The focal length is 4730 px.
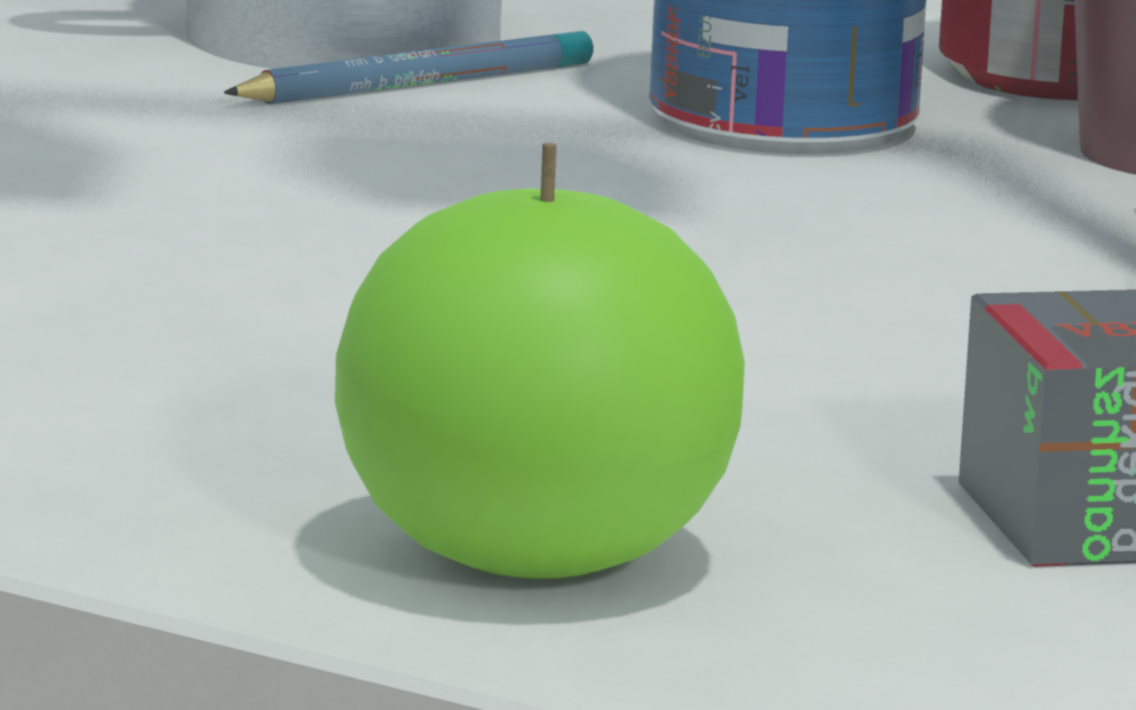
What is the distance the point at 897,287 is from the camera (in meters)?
1.02

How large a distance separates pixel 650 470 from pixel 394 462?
0.146 ft

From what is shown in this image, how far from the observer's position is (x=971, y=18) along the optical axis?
1.19m

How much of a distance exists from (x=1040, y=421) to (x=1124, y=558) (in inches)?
1.26

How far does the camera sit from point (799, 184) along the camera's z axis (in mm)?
1104

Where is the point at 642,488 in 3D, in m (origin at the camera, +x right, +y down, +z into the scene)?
(0.013, 0.023, 0.815)

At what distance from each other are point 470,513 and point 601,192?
0.28 metres

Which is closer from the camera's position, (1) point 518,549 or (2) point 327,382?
(1) point 518,549

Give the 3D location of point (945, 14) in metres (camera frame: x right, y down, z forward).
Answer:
(0.096, -0.087, 1.204)

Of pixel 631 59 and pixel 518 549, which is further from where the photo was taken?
pixel 631 59

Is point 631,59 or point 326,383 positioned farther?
point 631,59

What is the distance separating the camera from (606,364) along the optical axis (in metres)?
0.81

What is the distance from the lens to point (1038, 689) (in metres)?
0.80

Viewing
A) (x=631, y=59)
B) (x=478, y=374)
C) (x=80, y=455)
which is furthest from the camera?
(x=631, y=59)

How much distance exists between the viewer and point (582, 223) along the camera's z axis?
2.697 ft

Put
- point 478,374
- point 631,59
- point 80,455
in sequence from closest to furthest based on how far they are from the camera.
point 478,374
point 80,455
point 631,59

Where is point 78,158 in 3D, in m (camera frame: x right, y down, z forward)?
(-0.114, -0.046, 1.100)

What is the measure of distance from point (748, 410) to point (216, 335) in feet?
0.38

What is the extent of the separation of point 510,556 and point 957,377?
0.564ft

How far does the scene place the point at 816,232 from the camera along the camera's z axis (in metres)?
1.06

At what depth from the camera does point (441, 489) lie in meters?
0.81

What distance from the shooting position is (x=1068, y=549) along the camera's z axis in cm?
85.7

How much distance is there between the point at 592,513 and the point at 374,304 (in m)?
0.05
